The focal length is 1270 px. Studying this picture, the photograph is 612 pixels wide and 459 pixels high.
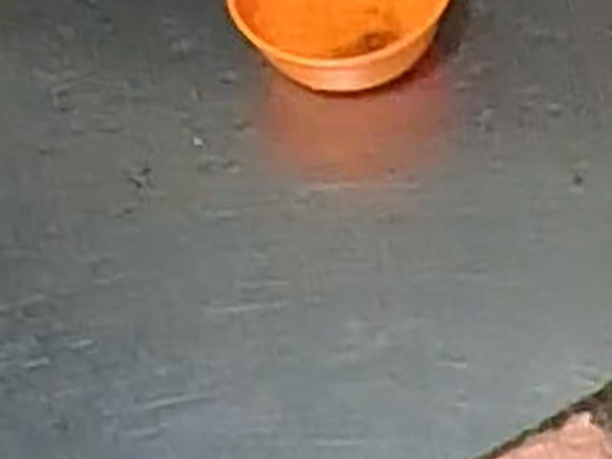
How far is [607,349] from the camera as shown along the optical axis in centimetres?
52.8

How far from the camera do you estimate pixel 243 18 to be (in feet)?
2.05

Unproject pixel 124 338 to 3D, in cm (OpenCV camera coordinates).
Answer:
(-8.0, 4.9, 57.5)

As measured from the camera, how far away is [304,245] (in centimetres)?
59.1

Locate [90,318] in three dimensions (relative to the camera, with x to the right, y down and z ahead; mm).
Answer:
(-96, 41, 584)

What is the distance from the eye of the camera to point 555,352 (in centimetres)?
53.1

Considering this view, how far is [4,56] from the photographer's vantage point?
0.69 m

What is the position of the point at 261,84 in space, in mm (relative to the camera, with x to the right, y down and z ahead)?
(-21, -71, 643)

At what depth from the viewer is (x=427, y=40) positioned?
0.63 meters

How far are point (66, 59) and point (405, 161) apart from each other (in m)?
0.19

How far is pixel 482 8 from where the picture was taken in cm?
65.5

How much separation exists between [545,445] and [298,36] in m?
0.24

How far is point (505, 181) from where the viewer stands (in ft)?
1.93

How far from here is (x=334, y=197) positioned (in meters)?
0.60
